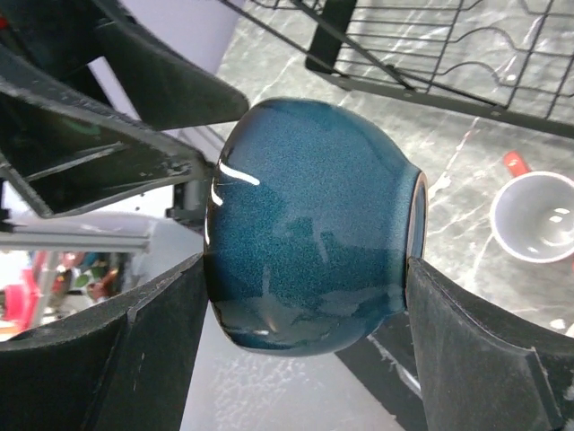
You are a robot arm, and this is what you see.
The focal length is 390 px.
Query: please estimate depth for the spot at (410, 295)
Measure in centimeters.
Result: The depth is 13.1 centimeters.
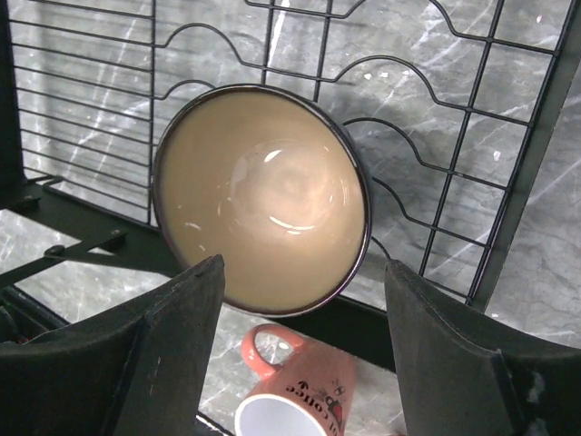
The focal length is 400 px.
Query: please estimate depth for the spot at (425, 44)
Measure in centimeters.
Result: The depth is 22.9 centimeters.
